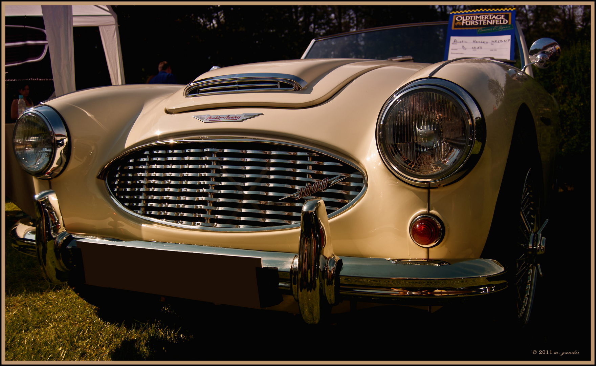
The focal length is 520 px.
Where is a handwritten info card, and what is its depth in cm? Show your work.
Position in the image: (480, 46)
Endpoints: (448, 47), (511, 46)
Apparent size = √((511 - 448)² + (47 - 46)²) = 63 px
Physical size ≈ 24.0 cm
Distance from the camera = focal length · physical size / apparent size = 520 · 24.0 / 63 = 198.1 cm
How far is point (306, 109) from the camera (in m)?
1.266
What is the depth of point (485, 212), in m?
1.073
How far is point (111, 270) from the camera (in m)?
1.208
